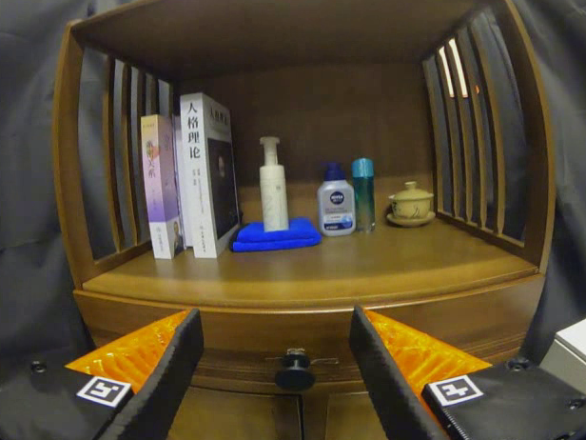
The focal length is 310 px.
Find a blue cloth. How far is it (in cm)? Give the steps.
Position in the image: (256, 238)
Endpoints: (235, 239), (316, 230)
Size in pixels = √((316 − 235)² + (239 − 230)²) = 81 px
Physical size ≈ 12.3 cm
Distance from the camera = focal length × physical size ÷ size in pixels = 310 × 12.3 ÷ 81 = 47.1 cm
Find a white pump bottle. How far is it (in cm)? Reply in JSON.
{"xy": [272, 186], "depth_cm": 51.6}
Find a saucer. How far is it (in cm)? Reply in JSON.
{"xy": [400, 222], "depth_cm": 51.5}
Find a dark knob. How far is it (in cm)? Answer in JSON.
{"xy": [294, 379], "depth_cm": 22.8}
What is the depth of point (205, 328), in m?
0.279
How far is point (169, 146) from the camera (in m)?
0.441
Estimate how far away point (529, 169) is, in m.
0.261
